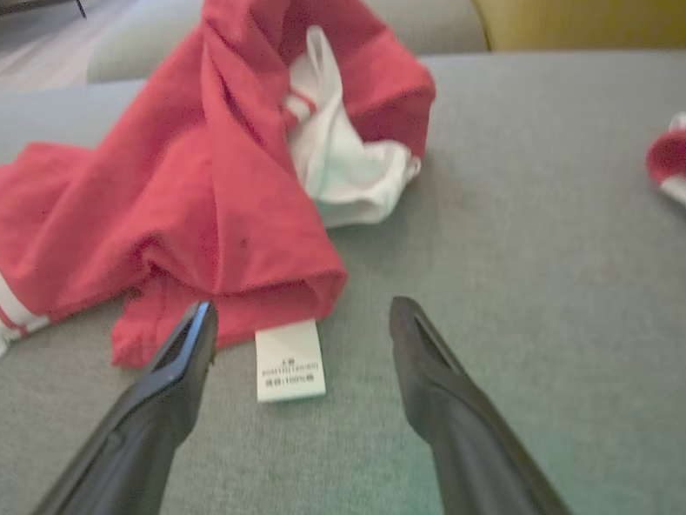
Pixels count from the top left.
[INFO] point (493, 163) distance from viewpoint: 248 millimetres
[INFO] closer one (point (112, 213), point (410, 477)): Point (410, 477)
[INFO] point (9, 493) distance from viewpoint: 144 millimetres
[INFO] measured distance point (112, 213) to point (670, 469): 230 millimetres
[INFO] point (168, 246) distance to camera: 172 millimetres
[INFO] point (43, 441) z-depth: 155 millimetres
[INFO] depth to point (670, 469): 142 millimetres
